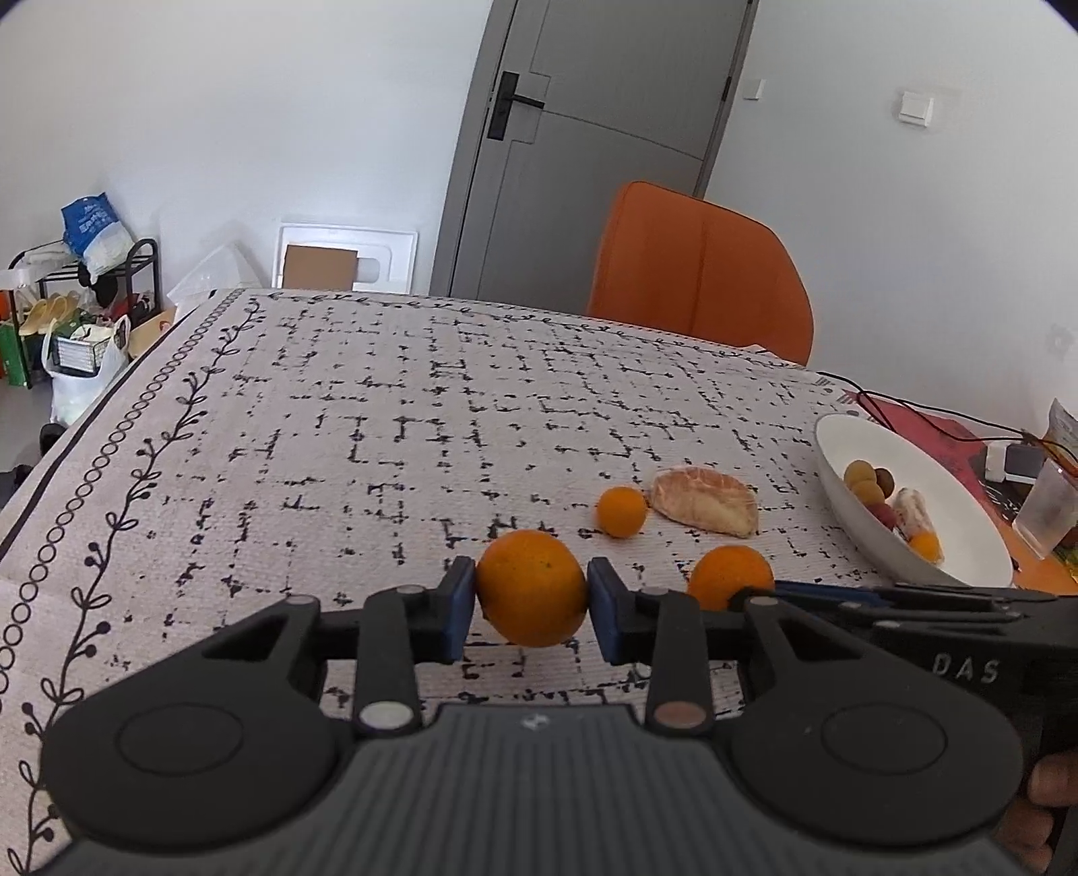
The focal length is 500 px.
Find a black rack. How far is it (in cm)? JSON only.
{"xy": [136, 259], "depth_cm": 116.1}
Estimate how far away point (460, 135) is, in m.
1.320
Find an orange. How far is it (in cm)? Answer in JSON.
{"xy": [529, 582], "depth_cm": 13.3}
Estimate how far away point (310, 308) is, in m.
0.380
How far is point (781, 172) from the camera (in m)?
1.197
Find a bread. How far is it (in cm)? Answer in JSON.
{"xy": [698, 497], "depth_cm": 26.3}
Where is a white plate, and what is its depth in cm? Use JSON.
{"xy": [889, 454], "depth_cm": 36.1}
